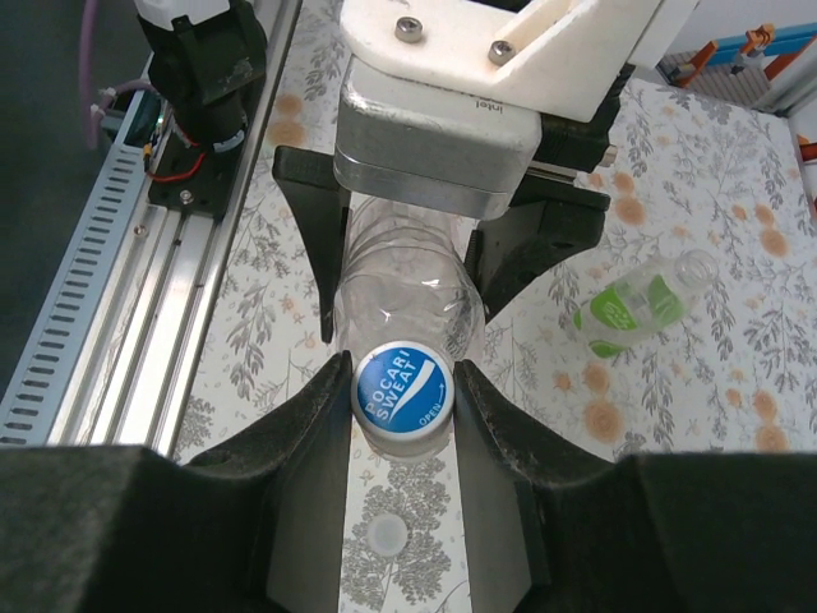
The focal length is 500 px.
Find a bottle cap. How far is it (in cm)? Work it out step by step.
Location: (404, 382)
Endpoints: (403, 341), (403, 459)
Apparent size = 459 - 341 = 118 px
Real size ≈ 3.2 cm
Distance = focal length * real size / apparent size = 500 * 3.2 / 118 = 13.6 cm
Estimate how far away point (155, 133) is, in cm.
49.9
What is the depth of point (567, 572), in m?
0.055
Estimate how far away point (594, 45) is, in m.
0.092
